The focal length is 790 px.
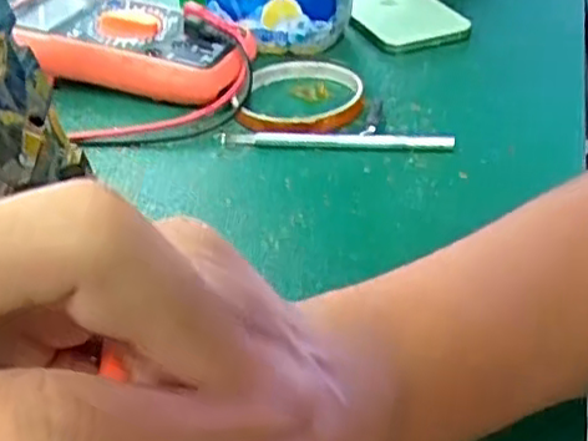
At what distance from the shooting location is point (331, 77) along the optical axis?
51.6 centimetres

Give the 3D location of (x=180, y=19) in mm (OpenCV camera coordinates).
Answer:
(-76, -134, 527)

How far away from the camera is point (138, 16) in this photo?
0.536 meters

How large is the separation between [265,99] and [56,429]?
40.1 cm

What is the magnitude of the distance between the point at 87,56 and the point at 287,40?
0.444ft

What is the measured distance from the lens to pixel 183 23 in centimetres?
52.2

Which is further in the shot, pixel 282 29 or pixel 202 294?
pixel 282 29

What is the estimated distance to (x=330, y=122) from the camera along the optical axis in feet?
1.543

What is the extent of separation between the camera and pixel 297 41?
54.9cm

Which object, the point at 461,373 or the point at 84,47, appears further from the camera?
the point at 84,47

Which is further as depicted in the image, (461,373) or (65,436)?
(461,373)

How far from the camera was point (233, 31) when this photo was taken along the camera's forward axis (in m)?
0.516

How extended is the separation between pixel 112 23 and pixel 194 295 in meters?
0.412

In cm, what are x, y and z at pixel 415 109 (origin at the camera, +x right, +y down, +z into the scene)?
(7.5, -6.8, 48.4)

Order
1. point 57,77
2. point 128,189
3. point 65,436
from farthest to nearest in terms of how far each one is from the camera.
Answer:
point 57,77
point 128,189
point 65,436

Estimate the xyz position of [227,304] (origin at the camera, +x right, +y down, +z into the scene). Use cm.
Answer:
(-1.4, 1.8, 16.5)

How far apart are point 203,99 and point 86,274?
0.376 meters

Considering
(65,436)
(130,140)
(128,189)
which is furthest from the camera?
(130,140)

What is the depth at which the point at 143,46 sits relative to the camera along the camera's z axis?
0.508 meters

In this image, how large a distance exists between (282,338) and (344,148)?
0.275 metres

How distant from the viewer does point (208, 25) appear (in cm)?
51.1

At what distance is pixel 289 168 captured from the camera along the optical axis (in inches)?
17.38

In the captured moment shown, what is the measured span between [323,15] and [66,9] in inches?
7.59
